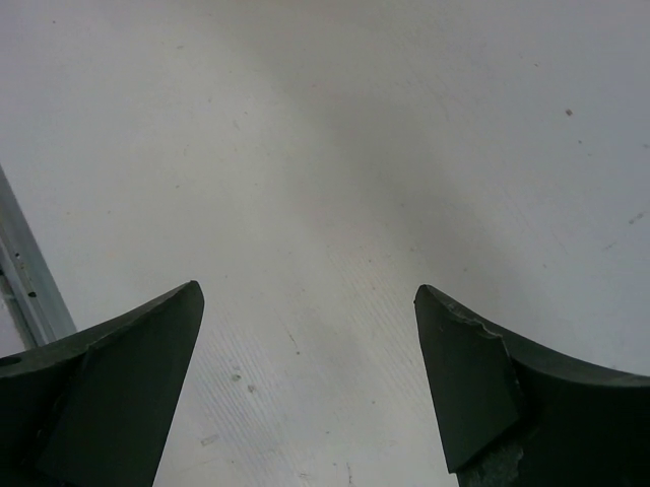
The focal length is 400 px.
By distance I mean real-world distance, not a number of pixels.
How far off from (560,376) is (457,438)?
0.049 m

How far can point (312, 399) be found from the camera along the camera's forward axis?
12.73 inches

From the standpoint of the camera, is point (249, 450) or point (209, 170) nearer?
point (249, 450)

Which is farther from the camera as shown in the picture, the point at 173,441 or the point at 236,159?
the point at 236,159

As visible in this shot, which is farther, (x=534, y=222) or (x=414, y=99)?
(x=414, y=99)

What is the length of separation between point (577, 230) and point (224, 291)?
1.020 ft

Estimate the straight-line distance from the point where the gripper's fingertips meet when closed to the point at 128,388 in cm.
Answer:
7.1

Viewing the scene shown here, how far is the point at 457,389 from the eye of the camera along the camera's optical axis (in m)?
0.105

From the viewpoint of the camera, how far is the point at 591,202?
1.143 ft

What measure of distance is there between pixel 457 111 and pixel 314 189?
153 millimetres

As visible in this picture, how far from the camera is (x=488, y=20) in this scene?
15.15 inches

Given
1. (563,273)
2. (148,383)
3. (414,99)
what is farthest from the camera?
(414,99)

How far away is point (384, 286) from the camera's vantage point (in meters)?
0.340

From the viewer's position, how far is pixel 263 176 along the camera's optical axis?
36.1 cm

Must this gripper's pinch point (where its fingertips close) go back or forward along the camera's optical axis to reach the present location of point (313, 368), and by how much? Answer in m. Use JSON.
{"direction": "forward", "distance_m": 0.179}

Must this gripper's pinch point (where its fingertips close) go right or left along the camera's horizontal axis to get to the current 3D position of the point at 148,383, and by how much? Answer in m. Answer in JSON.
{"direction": "left", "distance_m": 0.041}

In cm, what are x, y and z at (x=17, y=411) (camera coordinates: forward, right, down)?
(6.0, -4.7, 2.5)

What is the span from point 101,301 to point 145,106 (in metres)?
0.188

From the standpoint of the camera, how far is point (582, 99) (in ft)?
1.203

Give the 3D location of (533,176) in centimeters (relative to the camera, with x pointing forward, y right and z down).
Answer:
(35.4, 18.7, -6.6)

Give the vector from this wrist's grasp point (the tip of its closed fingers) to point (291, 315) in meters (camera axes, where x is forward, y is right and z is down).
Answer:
(0.187, -0.022, 0.039)

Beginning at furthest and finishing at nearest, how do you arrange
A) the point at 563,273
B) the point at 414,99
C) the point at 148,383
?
the point at 414,99, the point at 563,273, the point at 148,383

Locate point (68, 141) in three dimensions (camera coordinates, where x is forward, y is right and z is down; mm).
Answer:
(373, -243, -102)

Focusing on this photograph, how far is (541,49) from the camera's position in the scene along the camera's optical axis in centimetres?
37.7

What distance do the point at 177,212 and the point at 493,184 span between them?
28.4 centimetres

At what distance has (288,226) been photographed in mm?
352

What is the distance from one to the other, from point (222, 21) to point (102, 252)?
25.3cm
